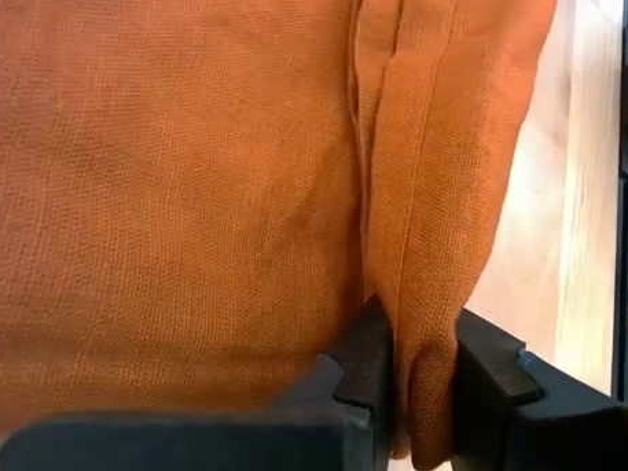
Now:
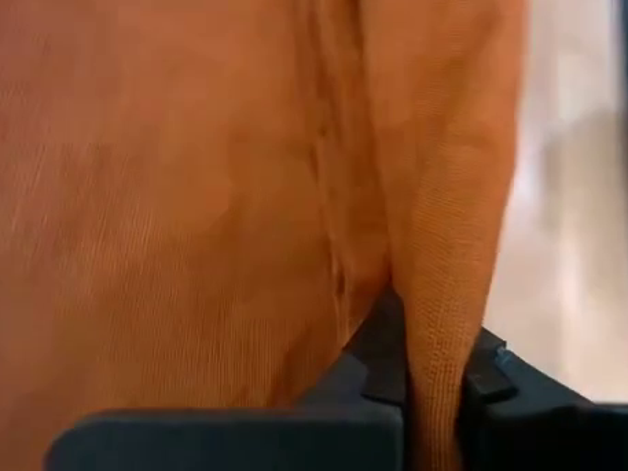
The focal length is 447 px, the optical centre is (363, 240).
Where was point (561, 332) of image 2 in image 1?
[558, 230]
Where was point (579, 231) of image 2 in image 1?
[578, 151]
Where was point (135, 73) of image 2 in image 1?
out of view
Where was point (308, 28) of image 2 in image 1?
out of view
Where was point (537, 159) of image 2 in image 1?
[555, 79]
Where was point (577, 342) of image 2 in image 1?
[569, 242]
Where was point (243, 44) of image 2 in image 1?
out of view
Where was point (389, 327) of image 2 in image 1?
on the gripper
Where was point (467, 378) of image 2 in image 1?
on the gripper
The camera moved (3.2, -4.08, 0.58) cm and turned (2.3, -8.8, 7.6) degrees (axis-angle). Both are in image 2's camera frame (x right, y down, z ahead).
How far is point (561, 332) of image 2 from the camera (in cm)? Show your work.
In image 1: (558, 230)
Lens distortion: small
Corrected for the turn = (558, 230) rotated by (-2.3, 8.8, -7.6) degrees = (644, 215)
Shift in y = 215 - 332 = -117 px
Pixels from centre = 215 - 240 = -25 px
Depth = (focal length * move down - pixels from centre * move ahead) / shift = (447 * (-4.08) - (-25) * 0.58) / (-117) = (-1823.76 - (-14.5)) / (-117) = -1809.26 / (-117) = 15.5 cm
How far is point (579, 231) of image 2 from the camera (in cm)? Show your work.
In image 1: (578, 151)
Lens distortion: small
Corrected for the turn = (578, 151) rotated by (-2.3, 8.8, -7.6) degrees = (653, 128)
Shift in y = 128 - 231 = -103 px
Pixels from centre = 128 - 240 = -112 px
Depth = (focal length * move down - pixels from centre * move ahead) / shift = (447 * (-4.08) - (-112) * 0.58) / (-103) = (-1823.76 - (-64.96)) / (-103) = -1758.8 / (-103) = 17.1 cm
